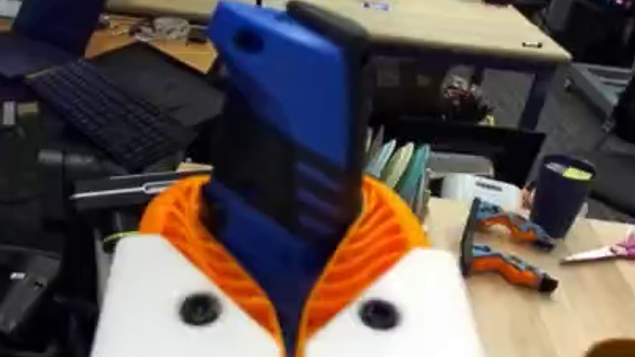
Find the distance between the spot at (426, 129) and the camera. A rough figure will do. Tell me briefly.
About 5 ft from the camera.
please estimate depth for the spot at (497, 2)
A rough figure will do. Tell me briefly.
It's 9 ft away.
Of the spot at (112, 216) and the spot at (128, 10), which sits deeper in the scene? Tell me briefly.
The spot at (128, 10) is further.
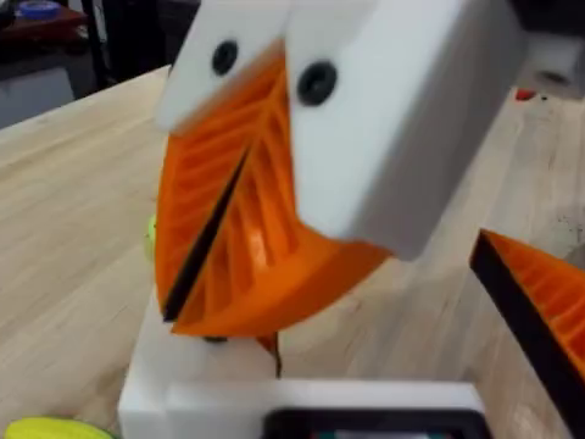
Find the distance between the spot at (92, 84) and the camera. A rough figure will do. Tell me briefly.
About 9 ft from the camera.
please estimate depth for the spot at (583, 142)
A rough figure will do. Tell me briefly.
It's 2 ft away.
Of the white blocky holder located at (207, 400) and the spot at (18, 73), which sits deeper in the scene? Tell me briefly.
The spot at (18, 73) is further.
